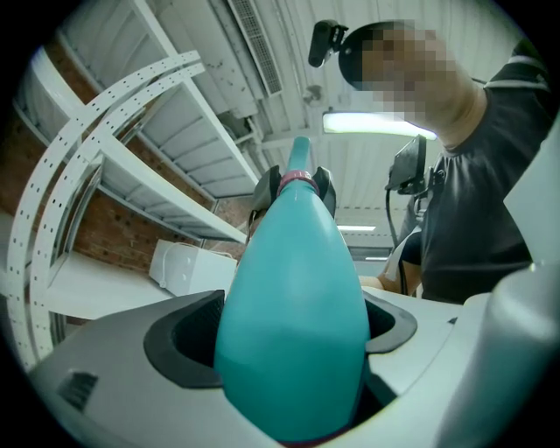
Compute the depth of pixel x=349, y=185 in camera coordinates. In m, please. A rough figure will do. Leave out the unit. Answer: 2.2
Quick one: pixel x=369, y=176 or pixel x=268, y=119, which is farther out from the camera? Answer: pixel x=369, y=176
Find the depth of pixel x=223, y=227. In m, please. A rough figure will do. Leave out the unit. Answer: 0.6
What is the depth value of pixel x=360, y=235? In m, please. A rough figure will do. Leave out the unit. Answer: 4.3
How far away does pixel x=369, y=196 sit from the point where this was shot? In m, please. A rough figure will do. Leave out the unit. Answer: 2.4
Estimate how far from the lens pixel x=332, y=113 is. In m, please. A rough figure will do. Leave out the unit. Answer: 0.9
